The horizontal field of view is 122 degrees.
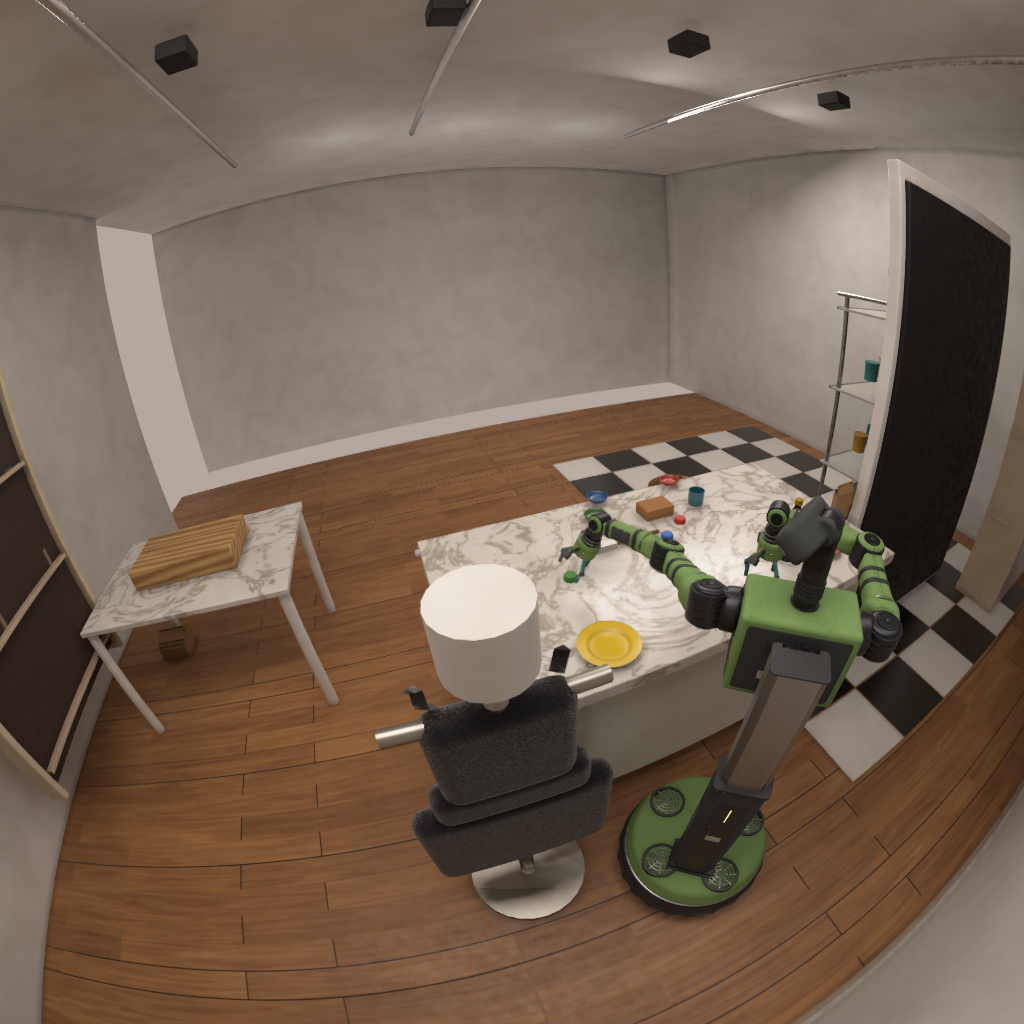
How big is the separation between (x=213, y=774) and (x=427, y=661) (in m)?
1.380

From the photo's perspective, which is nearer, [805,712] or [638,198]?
[805,712]

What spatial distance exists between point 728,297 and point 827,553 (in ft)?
19.219

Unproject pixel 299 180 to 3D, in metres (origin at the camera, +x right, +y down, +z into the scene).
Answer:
(-2.308, -3.601, 3.982)

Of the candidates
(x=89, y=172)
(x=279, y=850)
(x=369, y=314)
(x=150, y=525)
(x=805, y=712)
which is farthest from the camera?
(x=369, y=314)

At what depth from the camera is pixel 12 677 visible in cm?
111.3

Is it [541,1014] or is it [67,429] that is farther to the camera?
[67,429]

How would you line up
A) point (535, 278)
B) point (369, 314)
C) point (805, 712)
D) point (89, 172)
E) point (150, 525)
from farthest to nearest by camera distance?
point (535, 278) > point (369, 314) > point (150, 525) > point (89, 172) > point (805, 712)

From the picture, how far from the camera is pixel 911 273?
124.8cm

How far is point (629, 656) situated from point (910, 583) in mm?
2550

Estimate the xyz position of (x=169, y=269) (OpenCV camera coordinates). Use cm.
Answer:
(-421.8, -298.7, 431.5)

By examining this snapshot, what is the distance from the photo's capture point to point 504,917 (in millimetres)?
1345

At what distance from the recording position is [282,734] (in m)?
2.146

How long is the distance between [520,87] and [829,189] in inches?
129.64

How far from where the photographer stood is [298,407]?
18.737 ft

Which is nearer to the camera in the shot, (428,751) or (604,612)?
(428,751)

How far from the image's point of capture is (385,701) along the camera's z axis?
2351mm

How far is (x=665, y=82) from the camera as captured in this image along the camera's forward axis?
220.5 cm

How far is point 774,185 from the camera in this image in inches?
155.38

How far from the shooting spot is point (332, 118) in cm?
246.0

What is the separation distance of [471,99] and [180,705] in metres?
4.519

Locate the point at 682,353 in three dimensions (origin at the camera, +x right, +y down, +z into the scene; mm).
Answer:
(2590, -2408, 6703)

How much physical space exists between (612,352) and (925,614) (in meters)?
5.507
